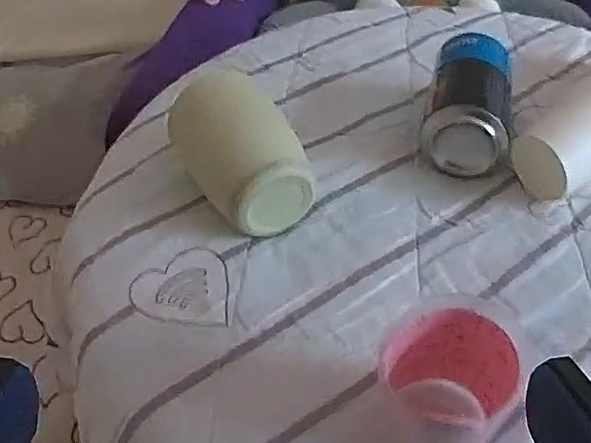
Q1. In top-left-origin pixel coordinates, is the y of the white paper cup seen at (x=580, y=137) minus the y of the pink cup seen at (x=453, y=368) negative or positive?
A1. Negative

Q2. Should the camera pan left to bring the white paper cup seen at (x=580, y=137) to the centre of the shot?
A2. No

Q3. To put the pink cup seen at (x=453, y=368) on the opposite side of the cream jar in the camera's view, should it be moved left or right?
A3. Left

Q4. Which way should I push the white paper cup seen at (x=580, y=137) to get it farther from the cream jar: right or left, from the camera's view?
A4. Right

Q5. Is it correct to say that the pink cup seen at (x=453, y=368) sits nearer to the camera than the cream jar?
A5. Yes

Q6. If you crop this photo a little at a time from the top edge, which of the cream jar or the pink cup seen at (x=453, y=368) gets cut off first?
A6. The cream jar

